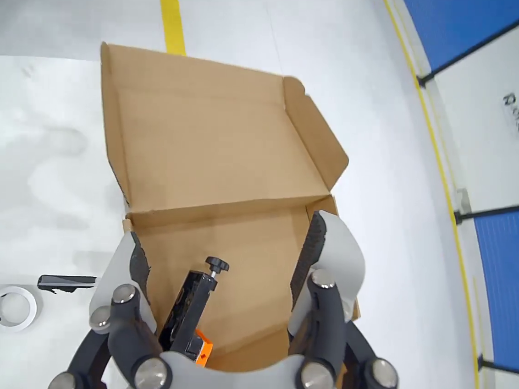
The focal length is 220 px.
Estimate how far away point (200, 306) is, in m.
0.254
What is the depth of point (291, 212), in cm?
40.3
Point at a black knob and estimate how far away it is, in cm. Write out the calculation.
Pixel: (218, 265)
Edge pixels: (205, 261), (228, 270)
Size in the image = sqrt((228 - 205)**2 + (270 - 261)**2) = 25 px
Physical size ~ 3.3 cm
Distance from the camera = focal length * physical size / size in the image = 220 * 3.3 / 25 = 29.0 cm
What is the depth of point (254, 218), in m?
0.371
